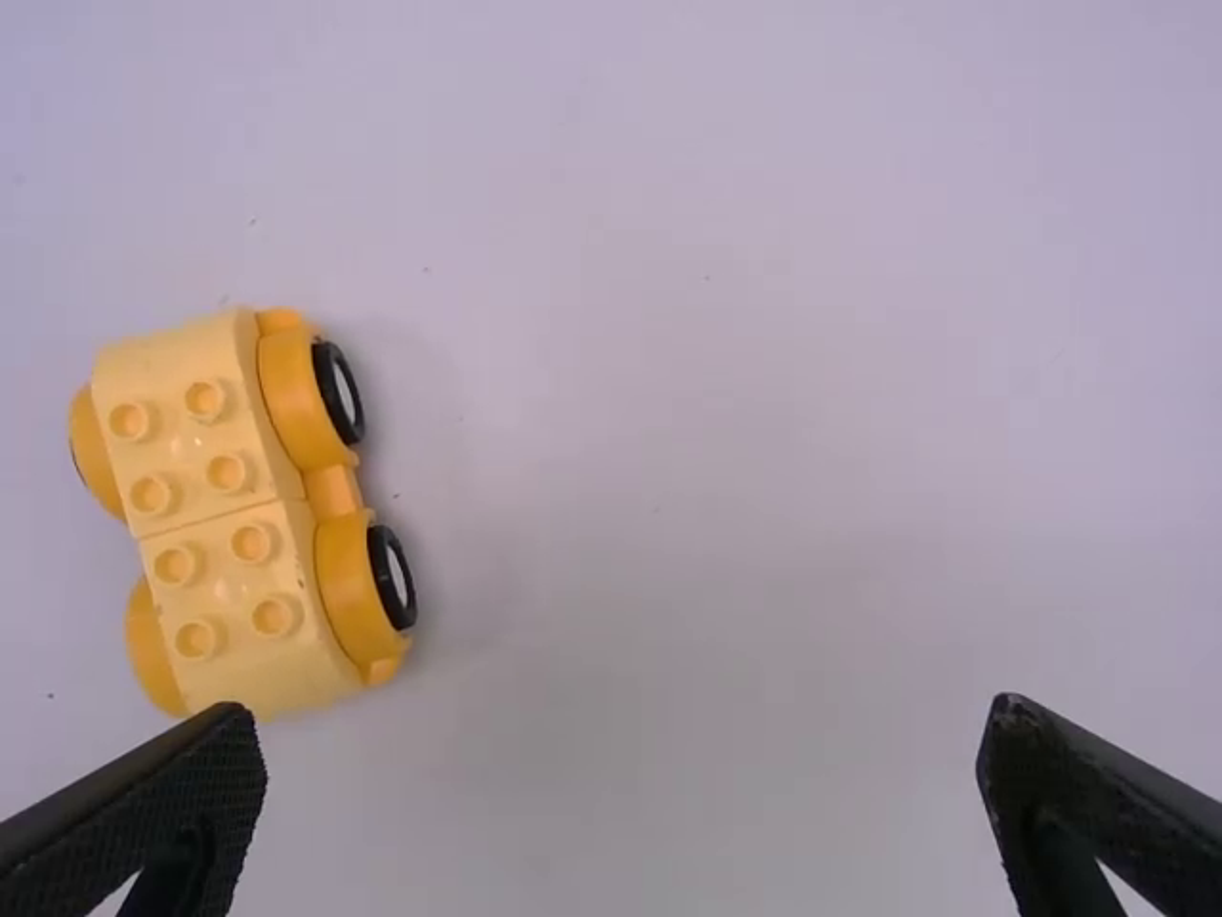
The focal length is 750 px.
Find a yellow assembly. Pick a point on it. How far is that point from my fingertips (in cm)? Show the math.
Where the fingertips would meet: at (618, 742), depth ~ 9.5 cm
Yellow assembly: at (214, 428), depth ~ 15.8 cm
Forward = object depth - fingertip depth = 15.8 - 9.5 = 6.3 cm
Right of the fingertips ~ -8.5 cm
Down from the fingertips ~ -4.3 cm
Total distance = sqrt(forward**2 + right**2 + down**2) = sqrt(6.3**2 + (-8.5)**2 + (-4.3)**2) = 11.4 cm
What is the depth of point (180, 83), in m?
0.20
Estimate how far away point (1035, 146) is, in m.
0.22
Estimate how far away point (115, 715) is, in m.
0.19
